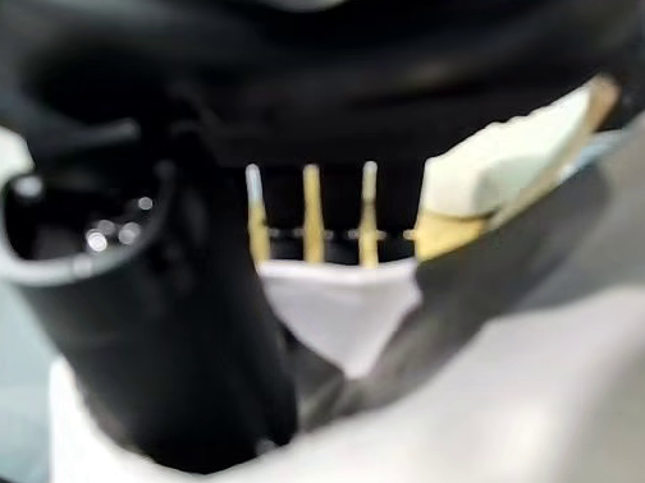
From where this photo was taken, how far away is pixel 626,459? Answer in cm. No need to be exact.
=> Approximately 5 cm
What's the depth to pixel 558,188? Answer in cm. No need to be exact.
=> Approximately 10 cm
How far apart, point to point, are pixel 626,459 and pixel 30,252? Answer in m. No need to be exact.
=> Approximately 0.09 m
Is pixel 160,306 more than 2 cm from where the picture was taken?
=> Yes
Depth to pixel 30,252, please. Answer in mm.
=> Approximately 53 mm
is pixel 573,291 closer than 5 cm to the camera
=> No
